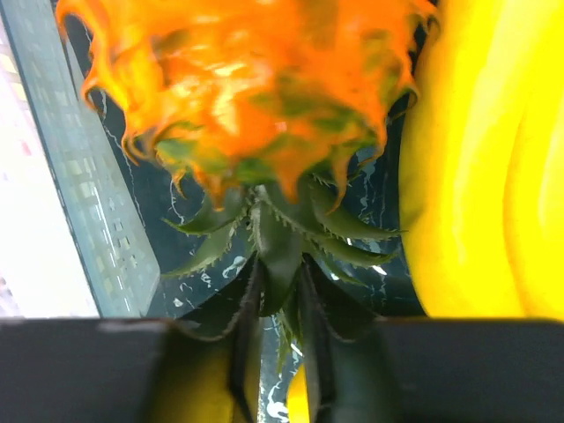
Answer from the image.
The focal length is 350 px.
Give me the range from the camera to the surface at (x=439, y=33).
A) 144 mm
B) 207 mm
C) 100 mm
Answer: C)
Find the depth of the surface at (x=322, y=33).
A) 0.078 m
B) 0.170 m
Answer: A)
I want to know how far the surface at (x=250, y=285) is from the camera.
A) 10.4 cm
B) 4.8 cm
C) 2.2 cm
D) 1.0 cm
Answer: A)
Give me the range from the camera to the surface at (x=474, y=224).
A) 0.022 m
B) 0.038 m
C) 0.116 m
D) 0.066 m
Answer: C)
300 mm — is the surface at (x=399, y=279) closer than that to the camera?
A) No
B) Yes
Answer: B)
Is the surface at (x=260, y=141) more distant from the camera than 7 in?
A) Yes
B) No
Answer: B)
